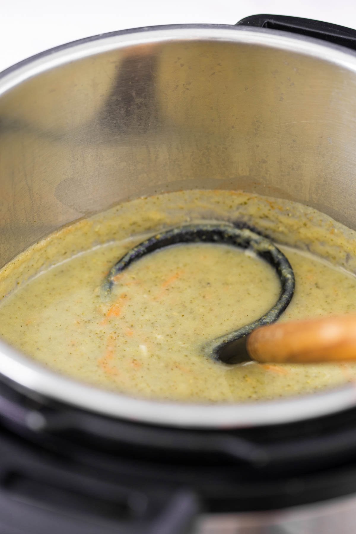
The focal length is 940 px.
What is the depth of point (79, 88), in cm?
48.1
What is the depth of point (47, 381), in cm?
34.2
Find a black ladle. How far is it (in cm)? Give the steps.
Pixel: (229, 237)
Endpoints: (150, 237), (283, 311)
Apparent size = √((283 - 150)² + (311 - 237)²) = 152 px
Physical size ≈ 8.5 cm
Depth = focal length · physical size / apparent size = 940 · 8.5 / 152 = 52.6 cm
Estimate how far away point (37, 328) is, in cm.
49.1
